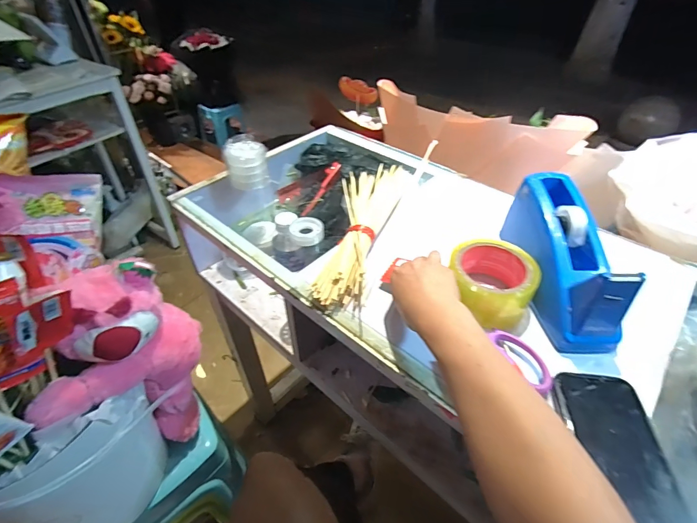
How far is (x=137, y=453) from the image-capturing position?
53.6 centimetres

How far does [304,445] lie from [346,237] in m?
0.82

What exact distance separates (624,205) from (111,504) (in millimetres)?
983

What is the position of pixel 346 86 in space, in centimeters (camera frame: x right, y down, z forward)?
(-0.6, -63.6, 136.5)

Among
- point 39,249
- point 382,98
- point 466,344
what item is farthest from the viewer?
point 382,98

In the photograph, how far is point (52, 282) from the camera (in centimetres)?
46.4

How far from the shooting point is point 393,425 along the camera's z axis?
1.713 ft

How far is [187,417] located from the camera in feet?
2.06

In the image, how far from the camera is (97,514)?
513mm

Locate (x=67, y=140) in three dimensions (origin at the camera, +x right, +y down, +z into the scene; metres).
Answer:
(-0.946, -0.408, 1.266)

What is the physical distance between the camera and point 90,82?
4.003ft

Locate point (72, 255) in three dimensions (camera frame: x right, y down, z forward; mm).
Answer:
(-356, -8, 486)

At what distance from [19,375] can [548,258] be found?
2.006 feet

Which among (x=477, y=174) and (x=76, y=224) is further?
(x=477, y=174)

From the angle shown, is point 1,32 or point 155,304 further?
point 1,32

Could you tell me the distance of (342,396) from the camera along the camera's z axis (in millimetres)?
553

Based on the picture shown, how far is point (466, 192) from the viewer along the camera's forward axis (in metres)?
0.66

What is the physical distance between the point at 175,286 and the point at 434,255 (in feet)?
4.24

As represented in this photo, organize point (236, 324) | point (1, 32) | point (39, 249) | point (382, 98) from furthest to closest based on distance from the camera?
point (1, 32) > point (382, 98) > point (236, 324) > point (39, 249)

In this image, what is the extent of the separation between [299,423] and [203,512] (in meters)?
0.39

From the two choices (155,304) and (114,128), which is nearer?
(155,304)

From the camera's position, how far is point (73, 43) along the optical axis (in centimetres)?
140.3

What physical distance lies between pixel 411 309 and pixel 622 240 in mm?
418
